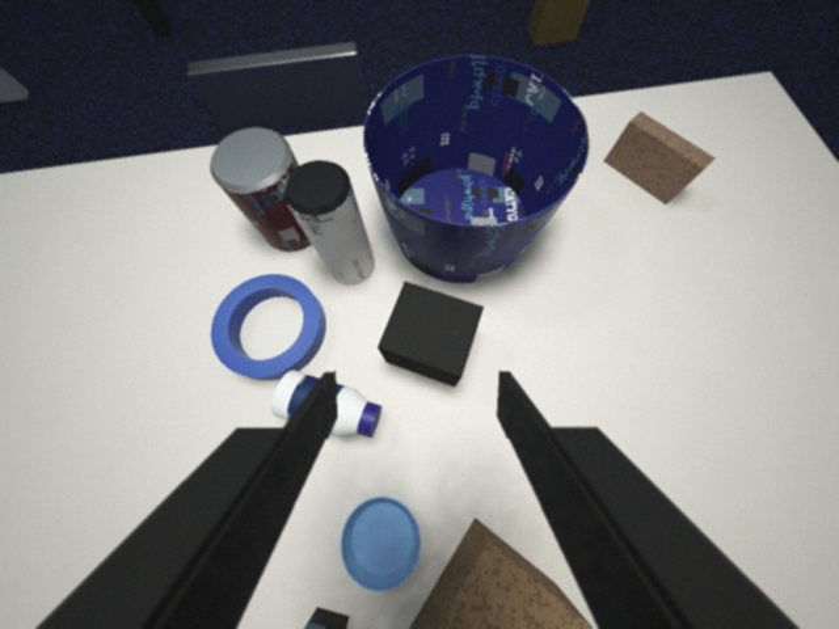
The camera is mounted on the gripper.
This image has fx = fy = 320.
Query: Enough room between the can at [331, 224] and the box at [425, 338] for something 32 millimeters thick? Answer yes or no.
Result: Yes
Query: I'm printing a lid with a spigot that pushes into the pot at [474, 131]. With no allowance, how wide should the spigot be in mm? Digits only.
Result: 183
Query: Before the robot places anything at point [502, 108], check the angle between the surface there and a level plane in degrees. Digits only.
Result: 85
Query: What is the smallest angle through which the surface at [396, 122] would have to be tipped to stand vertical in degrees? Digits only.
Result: 5
